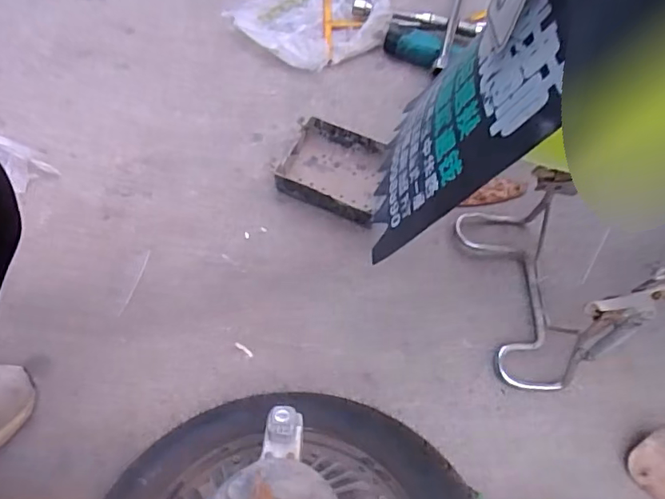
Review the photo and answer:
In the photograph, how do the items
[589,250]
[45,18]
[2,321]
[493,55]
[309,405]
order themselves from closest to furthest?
[493,55] → [309,405] → [2,321] → [589,250] → [45,18]

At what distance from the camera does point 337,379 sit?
2.104 ft

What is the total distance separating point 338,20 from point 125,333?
0.652m

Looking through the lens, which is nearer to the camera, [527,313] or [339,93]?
[527,313]

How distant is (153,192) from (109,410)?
0.328 m

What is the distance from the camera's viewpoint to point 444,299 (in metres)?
0.706

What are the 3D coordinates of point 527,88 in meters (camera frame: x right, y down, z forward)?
(0.117, -0.097, 0.329)

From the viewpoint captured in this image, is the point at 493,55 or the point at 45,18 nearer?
the point at 493,55

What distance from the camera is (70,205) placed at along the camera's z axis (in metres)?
0.746

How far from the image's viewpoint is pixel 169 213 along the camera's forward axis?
747 millimetres

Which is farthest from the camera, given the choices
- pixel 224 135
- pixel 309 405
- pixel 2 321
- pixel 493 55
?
pixel 224 135

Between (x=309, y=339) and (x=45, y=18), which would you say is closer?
(x=309, y=339)

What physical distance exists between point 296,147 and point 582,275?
44.2 cm

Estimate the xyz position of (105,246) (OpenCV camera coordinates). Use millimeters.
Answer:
(-325, -4, 713)

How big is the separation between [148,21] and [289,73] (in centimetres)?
31.1

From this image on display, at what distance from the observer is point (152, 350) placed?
2.096 feet

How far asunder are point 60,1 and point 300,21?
0.461 metres

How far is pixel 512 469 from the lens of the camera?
1.974ft

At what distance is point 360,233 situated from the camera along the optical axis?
0.750m

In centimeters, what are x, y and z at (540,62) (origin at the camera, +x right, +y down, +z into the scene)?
(12.2, -11.0, 32.3)

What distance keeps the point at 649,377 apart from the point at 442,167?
46.9 cm

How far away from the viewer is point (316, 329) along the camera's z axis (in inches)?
26.55

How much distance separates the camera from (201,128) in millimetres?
829
